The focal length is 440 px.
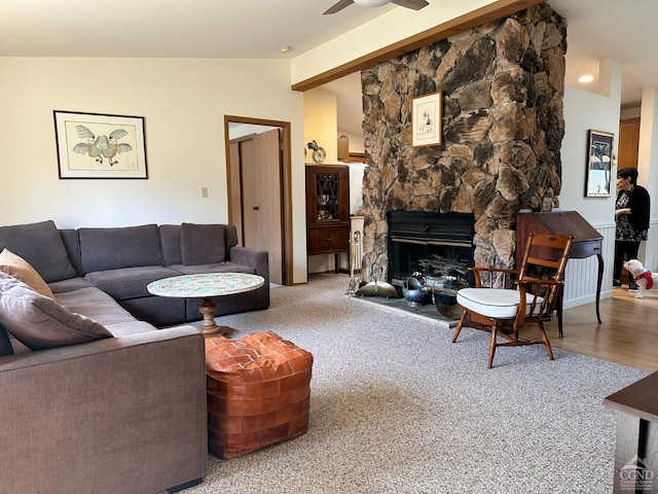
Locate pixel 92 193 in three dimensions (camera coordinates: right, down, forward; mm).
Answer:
(-2318, -518, 4352)

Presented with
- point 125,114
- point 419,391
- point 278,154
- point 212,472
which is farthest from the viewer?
point 278,154

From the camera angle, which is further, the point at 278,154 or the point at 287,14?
the point at 278,154

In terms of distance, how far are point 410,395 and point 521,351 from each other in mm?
1162

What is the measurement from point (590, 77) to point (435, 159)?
263 centimetres

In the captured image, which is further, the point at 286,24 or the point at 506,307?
the point at 286,24

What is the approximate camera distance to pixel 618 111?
4.60 m

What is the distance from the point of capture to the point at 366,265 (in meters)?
5.04

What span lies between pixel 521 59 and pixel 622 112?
4161mm

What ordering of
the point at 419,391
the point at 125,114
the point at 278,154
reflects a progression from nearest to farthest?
the point at 419,391
the point at 125,114
the point at 278,154

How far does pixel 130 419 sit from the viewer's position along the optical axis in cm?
151

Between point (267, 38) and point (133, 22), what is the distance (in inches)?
52.7

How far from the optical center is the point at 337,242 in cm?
630

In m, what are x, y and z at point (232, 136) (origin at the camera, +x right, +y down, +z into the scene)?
(-1.52, -1.74, 7.02)

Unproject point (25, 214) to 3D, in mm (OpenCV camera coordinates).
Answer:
(-2771, -295, 4059)

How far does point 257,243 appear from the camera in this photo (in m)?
6.12

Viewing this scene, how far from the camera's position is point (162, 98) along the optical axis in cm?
462

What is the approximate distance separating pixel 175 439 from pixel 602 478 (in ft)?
5.35

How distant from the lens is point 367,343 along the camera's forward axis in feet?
10.9

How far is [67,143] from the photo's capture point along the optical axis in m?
4.20

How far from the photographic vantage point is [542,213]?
3508 mm

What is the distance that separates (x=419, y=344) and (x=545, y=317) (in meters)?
0.87

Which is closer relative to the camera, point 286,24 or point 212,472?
point 212,472
